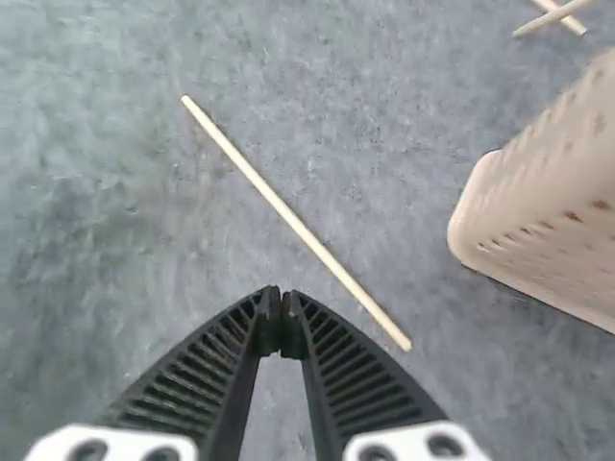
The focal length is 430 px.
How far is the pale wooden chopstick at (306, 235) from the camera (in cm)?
25.0
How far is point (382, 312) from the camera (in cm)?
24.0
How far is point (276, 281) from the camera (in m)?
0.24
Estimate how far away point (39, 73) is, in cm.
26.5
